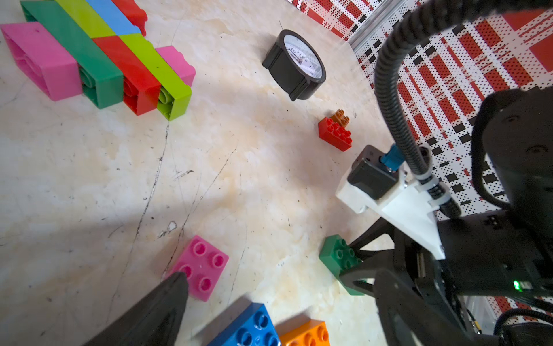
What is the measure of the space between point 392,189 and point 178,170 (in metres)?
0.183

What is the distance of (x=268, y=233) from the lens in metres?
0.207

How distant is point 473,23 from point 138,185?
2.622 ft

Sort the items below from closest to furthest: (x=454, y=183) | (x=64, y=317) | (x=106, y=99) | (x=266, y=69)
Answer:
1. (x=64, y=317)
2. (x=106, y=99)
3. (x=266, y=69)
4. (x=454, y=183)

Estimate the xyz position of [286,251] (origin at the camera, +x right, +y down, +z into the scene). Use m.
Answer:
(0.008, 0.082, 0.211)

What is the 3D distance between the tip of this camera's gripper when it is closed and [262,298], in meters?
0.102

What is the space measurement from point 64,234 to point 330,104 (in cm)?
41.2

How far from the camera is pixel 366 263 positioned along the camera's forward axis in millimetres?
201

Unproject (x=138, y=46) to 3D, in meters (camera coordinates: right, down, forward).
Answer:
(-0.119, -0.099, 0.165)

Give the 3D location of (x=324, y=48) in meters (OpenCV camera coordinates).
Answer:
(0.119, -0.305, 0.516)

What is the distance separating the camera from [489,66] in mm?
487

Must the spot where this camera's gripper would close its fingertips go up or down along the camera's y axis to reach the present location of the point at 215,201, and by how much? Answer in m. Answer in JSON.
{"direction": "up", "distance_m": 0.023}

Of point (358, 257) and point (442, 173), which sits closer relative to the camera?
point (358, 257)

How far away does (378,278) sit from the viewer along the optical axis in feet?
0.305

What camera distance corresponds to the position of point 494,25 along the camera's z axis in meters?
0.476

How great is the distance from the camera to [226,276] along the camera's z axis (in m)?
0.167

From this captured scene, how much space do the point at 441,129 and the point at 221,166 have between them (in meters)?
0.653

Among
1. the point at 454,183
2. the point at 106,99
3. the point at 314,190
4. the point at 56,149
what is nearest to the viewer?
the point at 56,149

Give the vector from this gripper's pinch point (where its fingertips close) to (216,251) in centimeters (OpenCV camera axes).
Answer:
(-4.9, 0.8, 5.7)

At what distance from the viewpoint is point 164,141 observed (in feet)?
0.588

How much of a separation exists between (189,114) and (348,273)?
23.5cm

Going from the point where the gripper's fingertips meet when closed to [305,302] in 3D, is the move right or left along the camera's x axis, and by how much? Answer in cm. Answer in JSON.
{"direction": "right", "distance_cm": 2.7}

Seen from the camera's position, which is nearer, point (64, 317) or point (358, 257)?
point (64, 317)

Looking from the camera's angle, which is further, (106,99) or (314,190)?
(314,190)

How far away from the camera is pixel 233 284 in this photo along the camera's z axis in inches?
6.63

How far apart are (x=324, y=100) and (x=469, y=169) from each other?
0.458 meters

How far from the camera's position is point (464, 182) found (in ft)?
1.750
